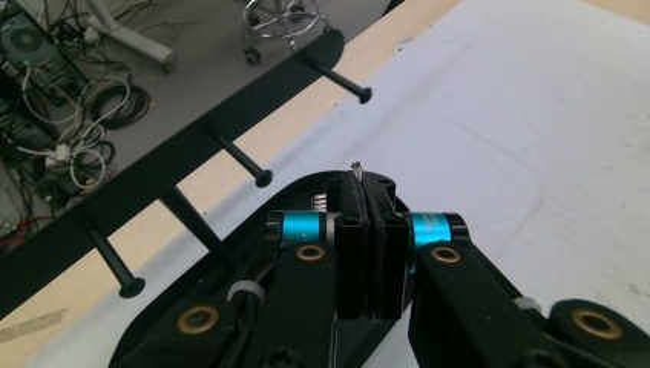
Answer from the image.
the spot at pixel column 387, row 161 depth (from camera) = 37 cm
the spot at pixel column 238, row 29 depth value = 154 cm
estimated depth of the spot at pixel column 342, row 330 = 28 cm
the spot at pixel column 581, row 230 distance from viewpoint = 32 cm
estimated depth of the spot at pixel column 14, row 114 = 114 cm
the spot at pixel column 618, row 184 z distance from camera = 34 cm
